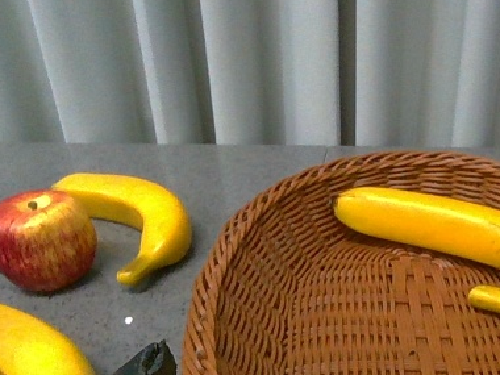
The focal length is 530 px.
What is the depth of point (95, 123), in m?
0.664
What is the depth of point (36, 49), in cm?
63.9
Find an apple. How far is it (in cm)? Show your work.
Location: (41, 237)
Edges: (24, 192), (60, 288)
Size in pixels = √((60 - 24)² + (288 - 192)²) = 103 px
Actual size ≈ 7.4 cm
Depth = focal length · actual size / size in pixels = 530 · 7.4 / 103 = 38.1 cm
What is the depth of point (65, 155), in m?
0.625
